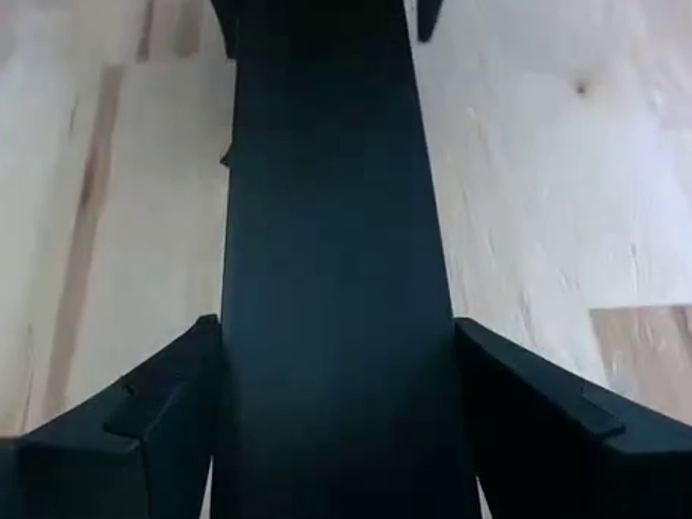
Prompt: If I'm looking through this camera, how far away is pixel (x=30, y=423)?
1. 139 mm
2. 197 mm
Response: 1

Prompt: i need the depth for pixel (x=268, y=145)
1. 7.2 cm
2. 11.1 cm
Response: 2

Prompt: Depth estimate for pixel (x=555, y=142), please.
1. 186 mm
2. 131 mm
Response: 1

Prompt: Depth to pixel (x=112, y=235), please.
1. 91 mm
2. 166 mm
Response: 2

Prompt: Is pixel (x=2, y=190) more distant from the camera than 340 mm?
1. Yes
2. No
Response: 2

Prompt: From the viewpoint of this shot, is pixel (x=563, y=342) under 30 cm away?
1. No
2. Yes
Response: 2

